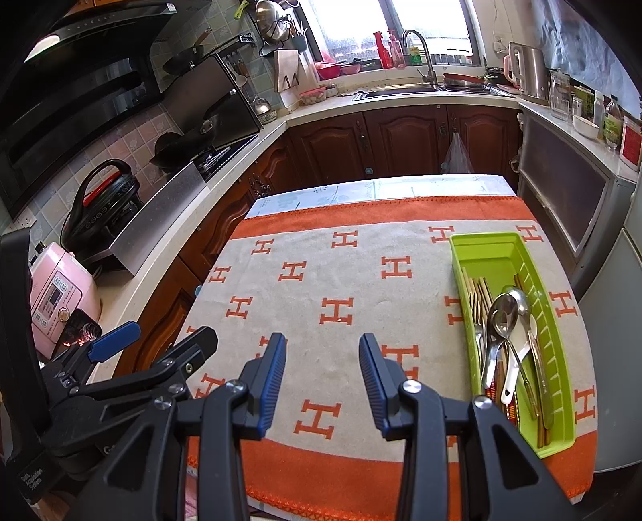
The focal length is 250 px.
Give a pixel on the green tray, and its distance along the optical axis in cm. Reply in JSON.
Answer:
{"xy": [481, 244], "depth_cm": 30.4}

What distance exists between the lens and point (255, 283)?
1.423ft

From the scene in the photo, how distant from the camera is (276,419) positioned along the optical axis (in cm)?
26.4

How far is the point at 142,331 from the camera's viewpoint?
1.344 ft

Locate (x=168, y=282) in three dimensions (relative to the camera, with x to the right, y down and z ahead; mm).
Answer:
(-349, 13, 483)

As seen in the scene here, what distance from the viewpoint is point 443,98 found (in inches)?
28.12

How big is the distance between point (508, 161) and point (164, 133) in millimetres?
1678

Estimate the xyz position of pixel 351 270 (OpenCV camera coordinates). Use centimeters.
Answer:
(4.7, -0.9, 38.5)

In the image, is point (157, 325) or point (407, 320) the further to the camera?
point (157, 325)

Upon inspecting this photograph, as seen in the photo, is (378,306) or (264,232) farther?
(264,232)

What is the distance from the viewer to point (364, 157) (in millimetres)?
1030

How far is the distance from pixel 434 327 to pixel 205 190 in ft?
2.10

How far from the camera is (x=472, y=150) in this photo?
0.85 meters

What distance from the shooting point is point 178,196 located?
0.54 metres

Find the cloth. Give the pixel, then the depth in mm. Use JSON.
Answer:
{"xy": [341, 280], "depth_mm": 379}

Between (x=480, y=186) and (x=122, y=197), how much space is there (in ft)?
2.89

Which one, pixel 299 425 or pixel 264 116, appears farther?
pixel 264 116

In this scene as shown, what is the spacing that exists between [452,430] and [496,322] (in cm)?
23.0

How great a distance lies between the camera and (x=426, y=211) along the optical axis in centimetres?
42.4

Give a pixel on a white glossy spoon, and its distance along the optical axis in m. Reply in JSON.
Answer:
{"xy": [511, 378], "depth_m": 0.187}
